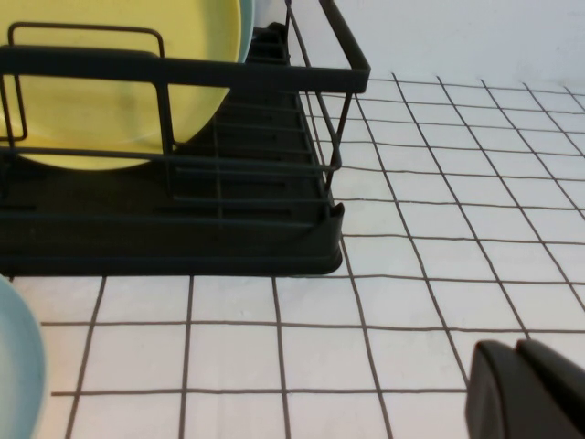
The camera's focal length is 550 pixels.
Estimate the distance from the camera to the surface at (193, 374).

That's 26.9 centimeters.

Estimate the distance from the camera to the surface at (238, 412).

That's 25.8 centimeters.

Estimate the distance from the camera to the surface at (465, 165).

That's 45.3 centimeters.

Estimate the distance from the camera to the surface at (425, 366).

That's 29.4 centimeters.

Estimate the distance from the camera to the surface at (125, 28).

That's 34.8 centimeters.

Estimate the distance from the camera to the surface at (187, 187).

That's 35.4 centimeters.

How far does the surface at (571, 340) lie from the point of view of this shot?

Its depth is about 32.5 centimeters.

Taking depth into account, what's the distance between the surface at (425, 366) and the surface at (125, 28)?

It comes to 26.9 centimeters.

